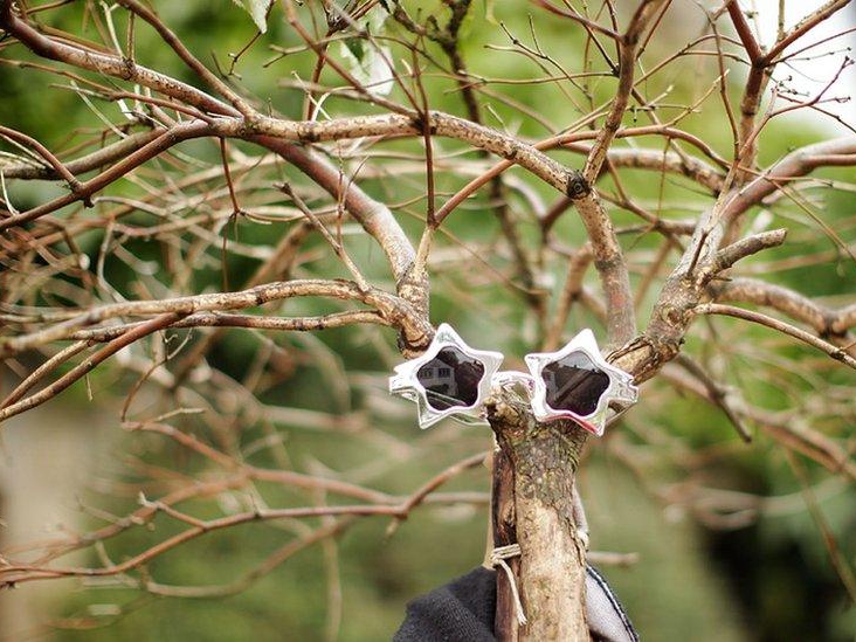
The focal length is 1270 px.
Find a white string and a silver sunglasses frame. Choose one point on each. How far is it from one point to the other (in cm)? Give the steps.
White string: pixel (508, 570), depth ≈ 77.8 cm
Silver sunglasses frame: pixel (502, 379), depth ≈ 78.1 cm
Gap in the image plane ≈ 11.7 cm
Depth gap = 78.1 - 77.8 = 0.3 cm
Distance = √(gap in the image plane² + depth gap²) = √(11.7² + 0.3²) = 11.7 cm
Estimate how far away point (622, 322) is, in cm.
87.1
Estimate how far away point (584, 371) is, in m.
0.772
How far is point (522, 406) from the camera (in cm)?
79.6
